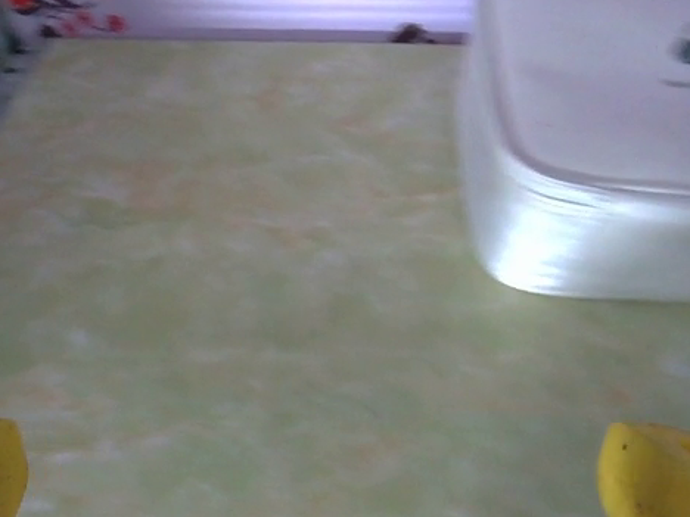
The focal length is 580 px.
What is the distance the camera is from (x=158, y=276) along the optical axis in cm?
36.7

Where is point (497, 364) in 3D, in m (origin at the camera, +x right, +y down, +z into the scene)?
(0.086, 0.060, 0.337)

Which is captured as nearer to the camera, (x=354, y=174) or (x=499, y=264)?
(x=499, y=264)

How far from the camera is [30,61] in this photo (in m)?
0.527

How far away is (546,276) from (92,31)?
479mm

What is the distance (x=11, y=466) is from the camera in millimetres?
90

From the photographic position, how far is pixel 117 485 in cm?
29.1

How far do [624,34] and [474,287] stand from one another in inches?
7.27

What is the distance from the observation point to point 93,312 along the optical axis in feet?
1.148

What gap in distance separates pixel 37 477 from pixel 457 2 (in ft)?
1.588

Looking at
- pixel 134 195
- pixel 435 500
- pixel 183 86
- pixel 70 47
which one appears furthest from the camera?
pixel 70 47

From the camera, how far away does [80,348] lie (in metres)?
0.336

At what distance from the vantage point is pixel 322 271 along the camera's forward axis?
1.219 ft

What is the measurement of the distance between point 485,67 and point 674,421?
22.5cm

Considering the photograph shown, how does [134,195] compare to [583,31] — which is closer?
[583,31]

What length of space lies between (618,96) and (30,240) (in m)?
0.382

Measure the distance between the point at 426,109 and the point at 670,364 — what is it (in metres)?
0.249

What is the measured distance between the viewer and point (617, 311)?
1.177 feet

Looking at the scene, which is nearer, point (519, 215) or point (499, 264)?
point (519, 215)

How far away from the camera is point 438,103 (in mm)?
470

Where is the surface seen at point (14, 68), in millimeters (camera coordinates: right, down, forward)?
(-316, -182, 522)

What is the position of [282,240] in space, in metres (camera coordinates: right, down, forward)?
(-0.042, -0.012, 0.385)

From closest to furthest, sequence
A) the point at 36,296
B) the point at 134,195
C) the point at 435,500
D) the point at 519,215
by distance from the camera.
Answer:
1. the point at 435,500
2. the point at 519,215
3. the point at 36,296
4. the point at 134,195
